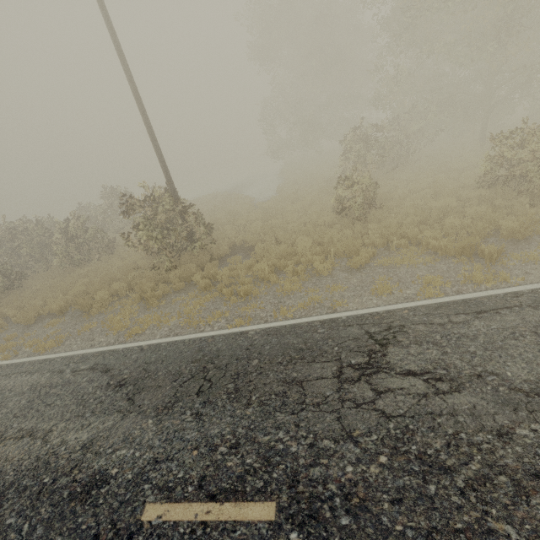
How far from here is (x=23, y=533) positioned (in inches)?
144

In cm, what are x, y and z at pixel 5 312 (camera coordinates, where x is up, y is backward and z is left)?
(-189, -1198, 1174)

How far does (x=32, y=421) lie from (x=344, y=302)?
7.16 metres

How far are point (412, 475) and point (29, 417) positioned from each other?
23.5 ft

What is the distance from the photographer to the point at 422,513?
2.85 m

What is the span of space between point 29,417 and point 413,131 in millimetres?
21539

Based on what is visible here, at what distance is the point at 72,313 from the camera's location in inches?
412

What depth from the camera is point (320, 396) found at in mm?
4359

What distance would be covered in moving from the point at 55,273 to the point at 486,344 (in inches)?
744

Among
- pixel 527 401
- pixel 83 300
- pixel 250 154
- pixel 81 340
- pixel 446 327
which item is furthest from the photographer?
pixel 250 154

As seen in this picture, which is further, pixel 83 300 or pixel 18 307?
pixel 18 307

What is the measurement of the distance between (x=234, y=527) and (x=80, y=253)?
726 inches

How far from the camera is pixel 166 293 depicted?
9.89 m

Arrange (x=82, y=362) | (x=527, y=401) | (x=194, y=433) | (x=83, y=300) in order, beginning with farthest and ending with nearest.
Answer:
(x=83, y=300) → (x=82, y=362) → (x=194, y=433) → (x=527, y=401)

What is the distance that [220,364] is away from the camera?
5629 millimetres

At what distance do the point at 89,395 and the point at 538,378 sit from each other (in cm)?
798

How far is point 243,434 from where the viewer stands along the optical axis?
13.5 ft

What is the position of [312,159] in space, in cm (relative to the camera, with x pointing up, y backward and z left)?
(1284, -3125, -493)

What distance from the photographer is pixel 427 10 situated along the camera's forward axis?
1169 cm

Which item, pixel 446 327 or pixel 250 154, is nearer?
pixel 446 327

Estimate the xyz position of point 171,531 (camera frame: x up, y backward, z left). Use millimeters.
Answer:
(-3151, -3258, 1186)

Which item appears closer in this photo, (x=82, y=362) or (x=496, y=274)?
(x=496, y=274)

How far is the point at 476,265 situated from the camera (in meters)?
6.63
